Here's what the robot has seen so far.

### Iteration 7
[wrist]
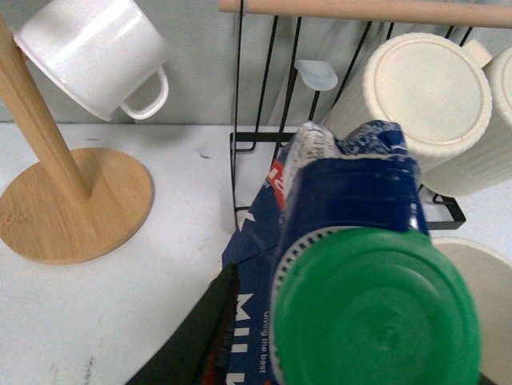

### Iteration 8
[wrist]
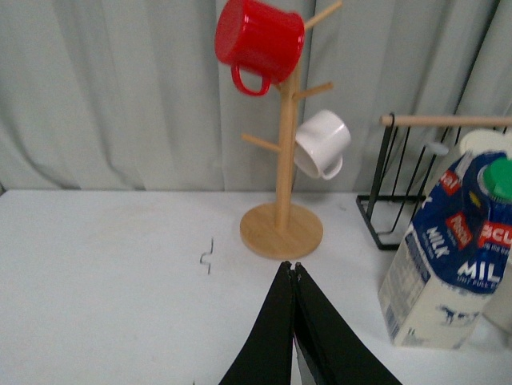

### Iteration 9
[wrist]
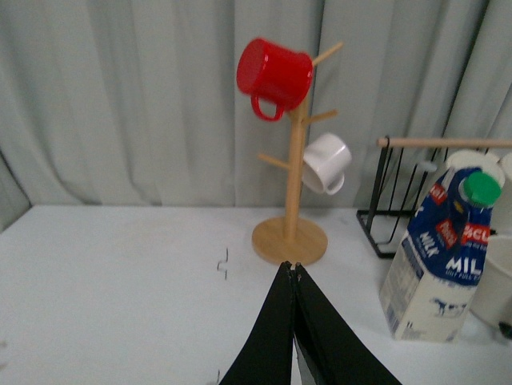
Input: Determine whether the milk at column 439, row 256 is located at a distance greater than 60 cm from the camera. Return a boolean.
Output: False
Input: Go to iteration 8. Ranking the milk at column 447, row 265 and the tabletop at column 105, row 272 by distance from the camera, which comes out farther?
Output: The farther one is the tabletop.
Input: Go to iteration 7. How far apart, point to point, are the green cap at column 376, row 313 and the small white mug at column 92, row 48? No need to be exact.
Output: roughly 20 cm
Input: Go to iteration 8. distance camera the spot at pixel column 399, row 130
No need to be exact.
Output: It's 47 cm away.
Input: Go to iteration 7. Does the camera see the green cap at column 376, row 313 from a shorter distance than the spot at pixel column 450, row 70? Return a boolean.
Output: True
